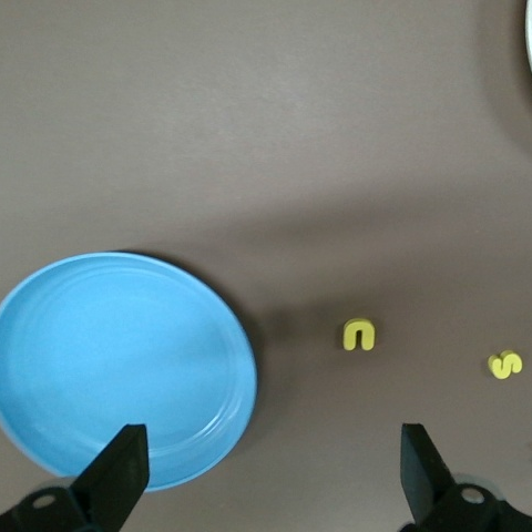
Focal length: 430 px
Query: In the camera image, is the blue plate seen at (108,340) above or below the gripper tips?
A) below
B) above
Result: B
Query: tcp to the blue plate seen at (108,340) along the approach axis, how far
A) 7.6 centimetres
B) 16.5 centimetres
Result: B
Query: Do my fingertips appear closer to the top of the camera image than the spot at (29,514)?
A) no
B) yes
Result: B
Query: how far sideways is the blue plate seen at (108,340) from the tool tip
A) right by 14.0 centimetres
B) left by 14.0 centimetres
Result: B
